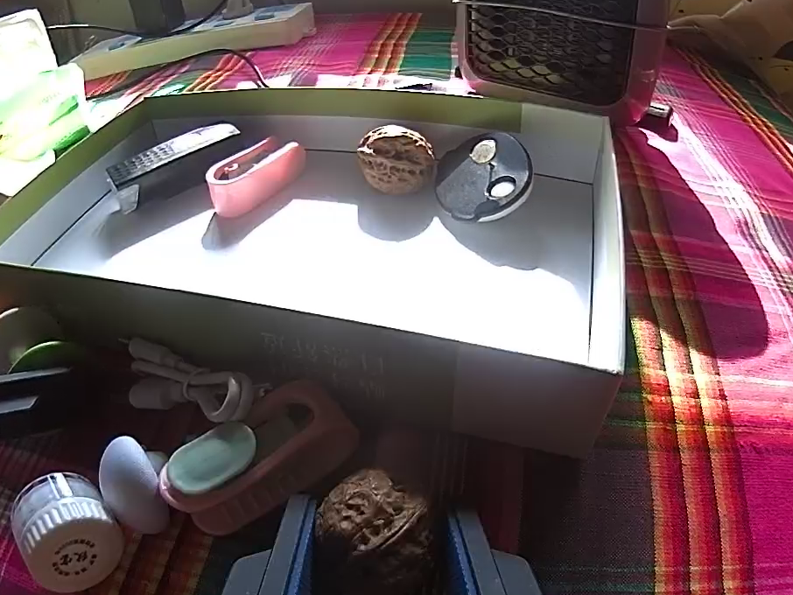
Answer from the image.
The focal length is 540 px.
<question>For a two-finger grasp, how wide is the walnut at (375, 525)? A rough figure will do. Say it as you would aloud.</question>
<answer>three centimetres</answer>
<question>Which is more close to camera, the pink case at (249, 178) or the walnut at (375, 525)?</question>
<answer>the walnut</answer>
